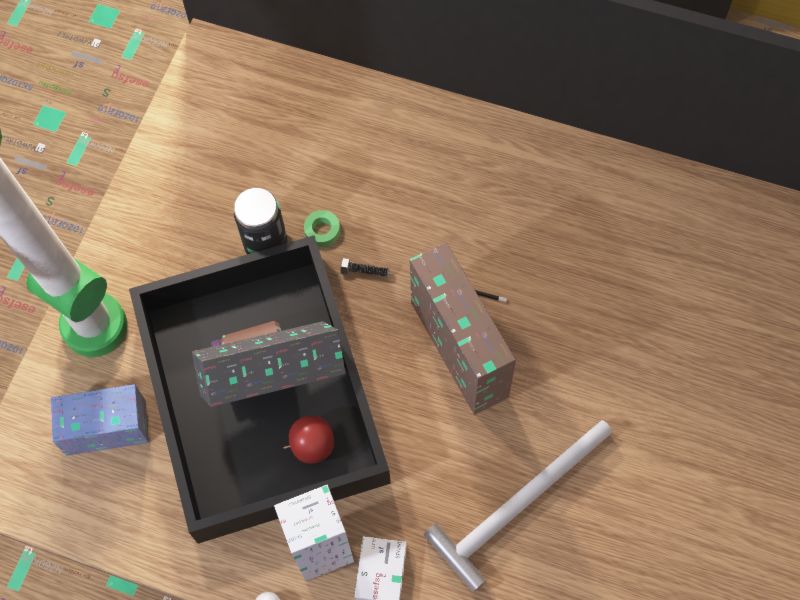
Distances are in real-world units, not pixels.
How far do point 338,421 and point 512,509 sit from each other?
0.980 ft

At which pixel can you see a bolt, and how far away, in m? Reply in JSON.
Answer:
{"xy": [362, 268], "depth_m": 1.972}

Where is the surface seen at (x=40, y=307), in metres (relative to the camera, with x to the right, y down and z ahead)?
(-0.826, 0.017, 2.818)

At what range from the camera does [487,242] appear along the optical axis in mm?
2004

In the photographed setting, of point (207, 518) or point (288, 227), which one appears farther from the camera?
point (288, 227)

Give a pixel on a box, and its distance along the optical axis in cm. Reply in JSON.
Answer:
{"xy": [461, 328], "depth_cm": 176.6}

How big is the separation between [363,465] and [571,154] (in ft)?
2.095

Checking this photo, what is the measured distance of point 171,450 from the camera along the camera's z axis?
1.799 meters

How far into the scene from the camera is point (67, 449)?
185.0 centimetres

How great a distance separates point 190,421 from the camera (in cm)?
189.2

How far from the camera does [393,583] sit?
1.764 meters

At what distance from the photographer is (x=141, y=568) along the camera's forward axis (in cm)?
180.7

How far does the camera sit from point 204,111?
2.115 metres

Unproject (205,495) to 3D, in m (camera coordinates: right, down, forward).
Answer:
(-0.293, 0.294, 1.845)

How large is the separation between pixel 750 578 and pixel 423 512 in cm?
48.5

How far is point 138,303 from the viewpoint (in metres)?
1.893

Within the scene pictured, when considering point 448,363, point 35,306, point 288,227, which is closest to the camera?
point 448,363

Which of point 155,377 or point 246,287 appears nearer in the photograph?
point 155,377

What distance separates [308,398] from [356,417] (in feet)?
0.267
